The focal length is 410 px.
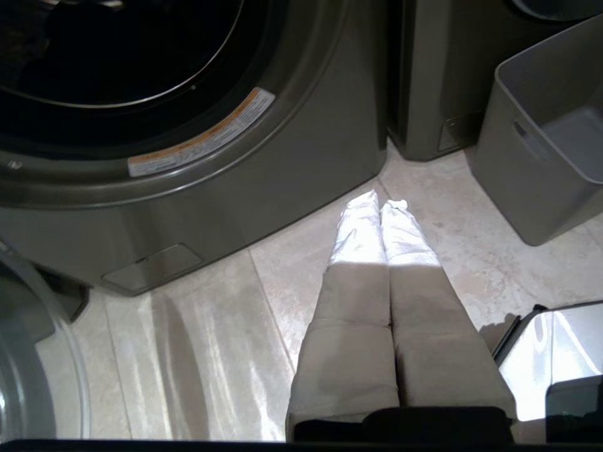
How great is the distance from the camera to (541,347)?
506 millimetres

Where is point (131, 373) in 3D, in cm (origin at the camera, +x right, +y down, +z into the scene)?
(-33.6, 29.4, 84.1)

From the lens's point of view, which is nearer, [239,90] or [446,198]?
[239,90]

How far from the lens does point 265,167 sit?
700 millimetres

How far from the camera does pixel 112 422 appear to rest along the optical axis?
812mm

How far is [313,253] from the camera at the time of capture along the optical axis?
0.874 m

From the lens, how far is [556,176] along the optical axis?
587 millimetres

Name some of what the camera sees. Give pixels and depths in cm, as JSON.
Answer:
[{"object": "open washing machine", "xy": [202, 144], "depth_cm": 62.8}, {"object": "empty laundry basket", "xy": [504, 144], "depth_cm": 68.9}]

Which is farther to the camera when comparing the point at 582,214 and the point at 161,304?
the point at 161,304

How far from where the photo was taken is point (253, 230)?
33.23 inches

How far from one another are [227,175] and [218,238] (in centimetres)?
18.2

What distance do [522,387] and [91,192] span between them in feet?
2.093

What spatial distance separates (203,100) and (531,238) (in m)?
0.648

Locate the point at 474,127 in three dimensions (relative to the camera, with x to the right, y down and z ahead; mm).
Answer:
(369, -211, 845)

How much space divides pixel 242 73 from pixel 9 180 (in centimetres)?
32.5

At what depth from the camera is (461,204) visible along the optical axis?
0.865 meters

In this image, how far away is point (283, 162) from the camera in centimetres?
70.9
